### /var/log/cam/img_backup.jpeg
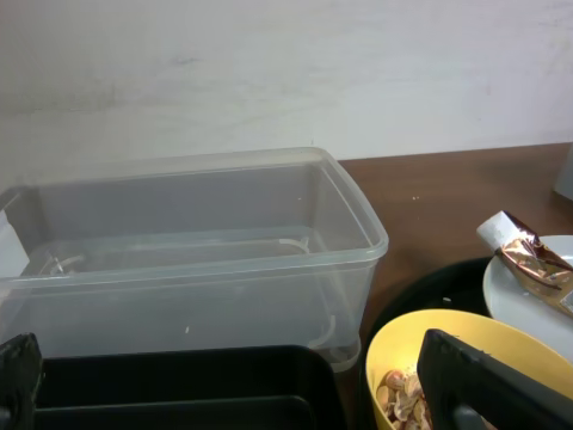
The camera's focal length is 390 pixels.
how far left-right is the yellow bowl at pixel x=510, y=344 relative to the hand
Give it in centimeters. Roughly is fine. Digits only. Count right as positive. 17
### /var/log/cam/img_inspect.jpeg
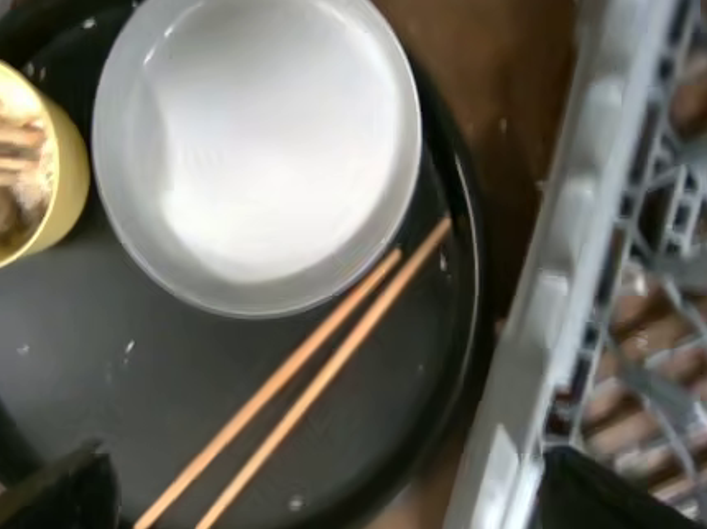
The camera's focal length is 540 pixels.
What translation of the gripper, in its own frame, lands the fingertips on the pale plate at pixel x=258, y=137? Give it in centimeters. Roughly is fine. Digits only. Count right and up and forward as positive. (-4, 2, 23)
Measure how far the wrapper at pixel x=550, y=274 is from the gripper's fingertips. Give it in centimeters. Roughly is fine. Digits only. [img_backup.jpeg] 31
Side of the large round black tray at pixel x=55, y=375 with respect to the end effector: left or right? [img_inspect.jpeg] left
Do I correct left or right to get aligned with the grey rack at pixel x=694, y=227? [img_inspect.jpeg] right
